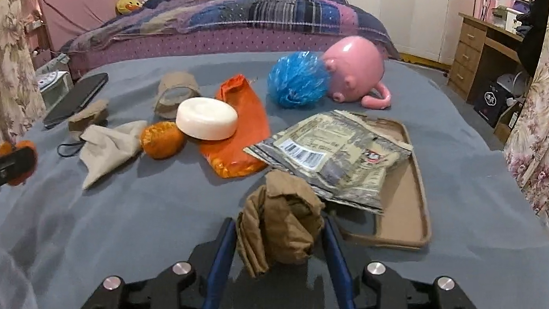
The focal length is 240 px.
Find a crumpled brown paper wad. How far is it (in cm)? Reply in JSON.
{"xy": [281, 222], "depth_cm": 10.5}
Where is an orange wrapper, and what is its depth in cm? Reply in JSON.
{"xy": [239, 133], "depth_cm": 22.3}
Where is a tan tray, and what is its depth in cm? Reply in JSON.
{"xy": [407, 199], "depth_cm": 16.5}
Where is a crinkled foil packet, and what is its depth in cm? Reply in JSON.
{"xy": [336, 157], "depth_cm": 16.7}
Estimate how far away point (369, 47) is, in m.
0.27
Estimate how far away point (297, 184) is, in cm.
11.6
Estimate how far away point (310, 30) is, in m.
1.01
